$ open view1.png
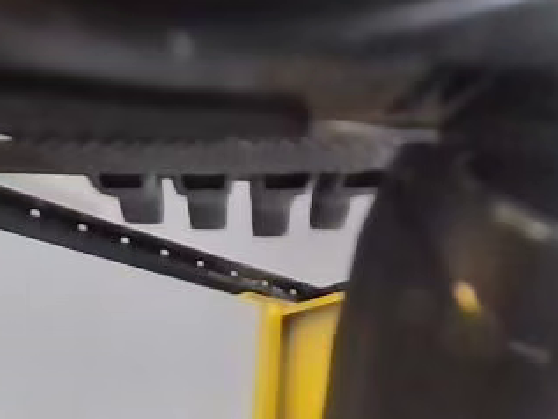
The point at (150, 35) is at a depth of 0.050 metres.
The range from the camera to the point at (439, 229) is 0.054 metres.
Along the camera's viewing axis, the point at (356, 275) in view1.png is 0.063 metres out.
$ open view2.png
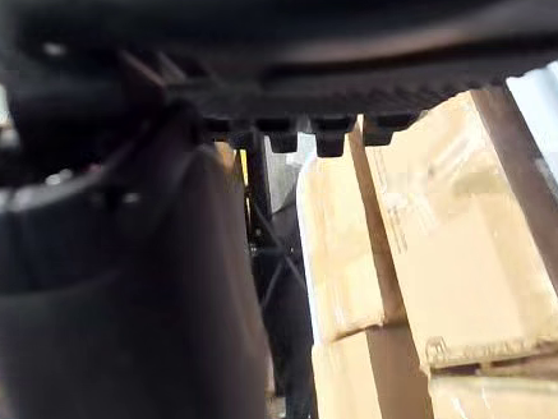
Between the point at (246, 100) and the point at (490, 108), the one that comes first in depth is the point at (246, 100).
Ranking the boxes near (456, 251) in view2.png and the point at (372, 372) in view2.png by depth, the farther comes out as the point at (372, 372) in view2.png.
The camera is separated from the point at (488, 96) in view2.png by 0.263 metres.
